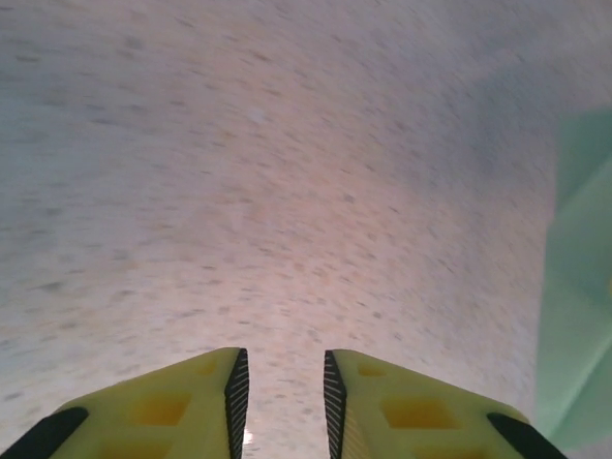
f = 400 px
Should the TCP slide left or right to align with the mint-green paper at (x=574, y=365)?
right
Along the gripper's pointing direction, would the mint-green paper lie beyond a 10cm advance? Reply YES or NO.
YES
